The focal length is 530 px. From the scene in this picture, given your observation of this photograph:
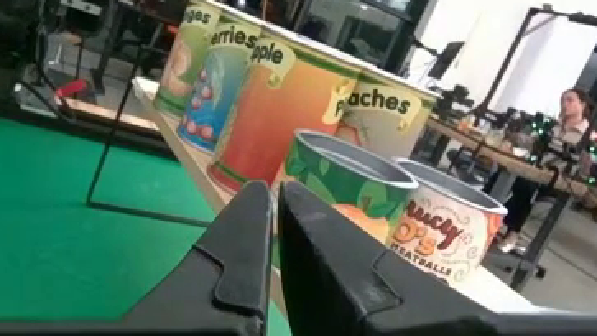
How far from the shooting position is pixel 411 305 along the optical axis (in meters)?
0.065

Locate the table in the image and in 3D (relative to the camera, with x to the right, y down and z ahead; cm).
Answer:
(509, 158), at (126.1, -6.4, 342.6)

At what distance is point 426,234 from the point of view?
0.260 m

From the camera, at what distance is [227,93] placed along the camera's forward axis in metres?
0.365

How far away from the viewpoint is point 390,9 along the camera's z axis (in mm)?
5418

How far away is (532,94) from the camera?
4390mm

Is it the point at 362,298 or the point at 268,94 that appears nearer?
the point at 362,298

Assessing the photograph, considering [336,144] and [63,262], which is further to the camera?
[63,262]

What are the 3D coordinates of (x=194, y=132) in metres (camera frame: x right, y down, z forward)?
(-0.074, -0.025, 0.377)

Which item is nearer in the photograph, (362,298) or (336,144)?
(362,298)

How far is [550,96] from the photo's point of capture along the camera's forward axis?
4.404 meters

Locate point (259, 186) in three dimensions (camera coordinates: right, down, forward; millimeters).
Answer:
(-8, 3, 101)

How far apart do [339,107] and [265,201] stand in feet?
0.714

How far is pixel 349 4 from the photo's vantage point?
530.0 centimetres

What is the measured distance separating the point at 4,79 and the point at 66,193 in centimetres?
23.3

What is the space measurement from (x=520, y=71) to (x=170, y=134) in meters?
4.394

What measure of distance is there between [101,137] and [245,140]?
534 millimetres

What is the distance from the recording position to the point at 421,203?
10.06 inches
